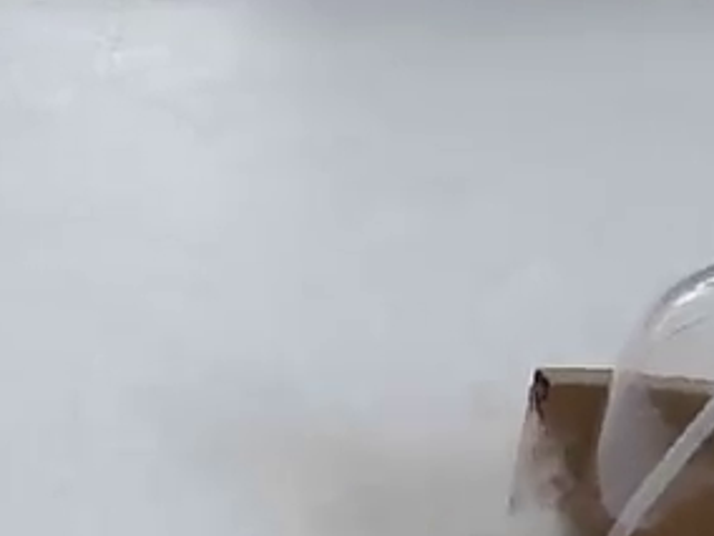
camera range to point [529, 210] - 37.2 centimeters
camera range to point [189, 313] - 33.1 centimeters
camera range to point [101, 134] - 39.9 centimeters
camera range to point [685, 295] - 18.1 centimeters
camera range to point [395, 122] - 40.8 centimeters
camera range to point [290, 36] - 45.0 centimeters
